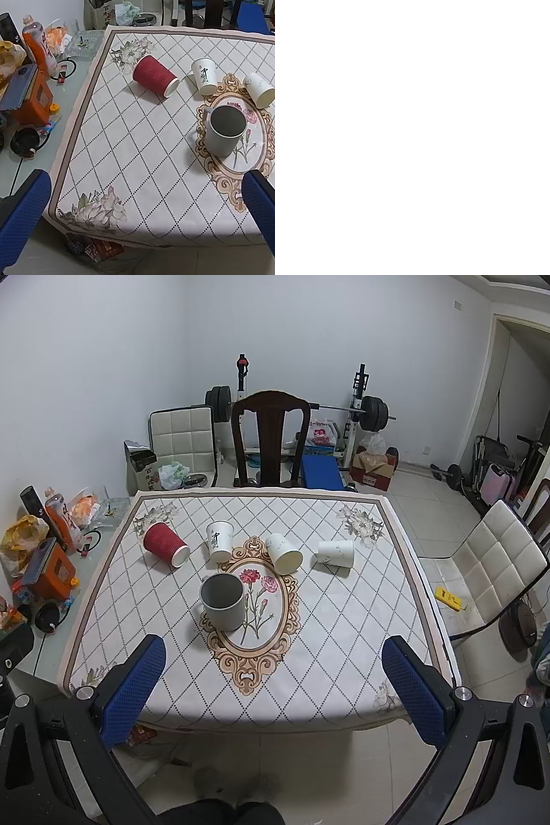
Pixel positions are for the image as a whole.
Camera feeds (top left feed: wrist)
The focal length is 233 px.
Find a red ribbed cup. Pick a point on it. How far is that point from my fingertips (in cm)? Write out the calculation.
Where the fingertips would meet: at (144, 163), depth ≈ 13.1 cm
Red ribbed cup: at (155, 75), depth ≈ 60.8 cm
Forward = object depth − fingertip depth = 60.8 − 13.1 = 47.7 cm
Right of the fingertips ≈ 2.8 cm
Down from the fingertips ≈ -10.7 cm
Total distance = √(forward² + right² + down²) = √(47.7² + 2.8² + (-10.7)²) = 49.0 cm
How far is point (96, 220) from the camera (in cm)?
44.5
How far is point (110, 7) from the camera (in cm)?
121.9
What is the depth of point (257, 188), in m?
0.094
